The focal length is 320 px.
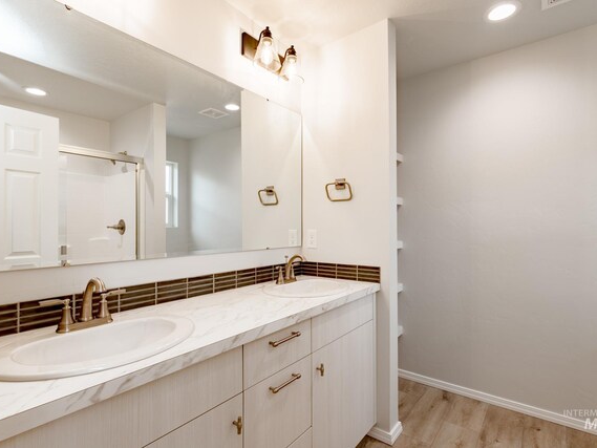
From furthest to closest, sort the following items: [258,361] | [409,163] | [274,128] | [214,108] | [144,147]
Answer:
[409,163] → [274,128] → [214,108] → [144,147] → [258,361]

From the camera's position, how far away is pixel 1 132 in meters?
1.03

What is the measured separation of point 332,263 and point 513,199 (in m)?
1.27

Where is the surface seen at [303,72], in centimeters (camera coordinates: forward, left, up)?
(215, -4, 102)

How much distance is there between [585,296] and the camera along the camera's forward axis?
6.02 feet

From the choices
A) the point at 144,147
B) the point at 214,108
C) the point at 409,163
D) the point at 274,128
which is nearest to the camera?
the point at 144,147

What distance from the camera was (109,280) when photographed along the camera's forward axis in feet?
4.11

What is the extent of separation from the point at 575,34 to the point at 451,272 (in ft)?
5.38

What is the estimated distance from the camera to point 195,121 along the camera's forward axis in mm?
1606

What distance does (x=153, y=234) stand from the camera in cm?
143

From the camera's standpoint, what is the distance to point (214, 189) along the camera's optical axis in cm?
169

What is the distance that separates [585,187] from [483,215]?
0.56 meters

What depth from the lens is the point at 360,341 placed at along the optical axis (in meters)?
1.64

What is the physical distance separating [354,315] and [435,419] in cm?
103

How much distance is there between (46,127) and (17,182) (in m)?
0.21

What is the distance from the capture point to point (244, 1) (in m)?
1.68

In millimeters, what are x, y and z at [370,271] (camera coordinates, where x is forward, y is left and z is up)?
(1842, -423, -274)

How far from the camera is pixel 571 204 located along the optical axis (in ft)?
6.15

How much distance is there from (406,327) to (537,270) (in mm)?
991

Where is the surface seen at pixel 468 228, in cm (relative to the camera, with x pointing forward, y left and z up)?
(222, -120, -3)

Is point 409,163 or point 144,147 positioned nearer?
point 144,147

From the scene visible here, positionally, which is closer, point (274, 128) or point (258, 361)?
point (258, 361)
